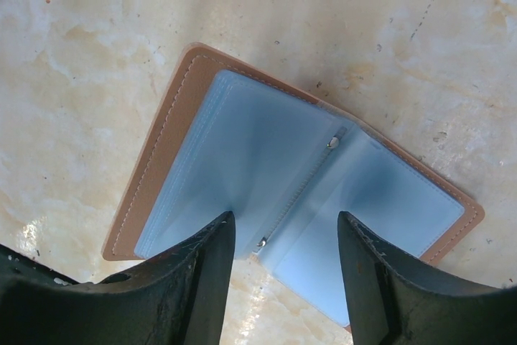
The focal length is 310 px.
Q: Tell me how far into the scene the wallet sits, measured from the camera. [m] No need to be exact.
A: I'd say 0.13 m.
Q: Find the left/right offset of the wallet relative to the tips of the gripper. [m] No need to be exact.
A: I'd say 0.01 m to the left.
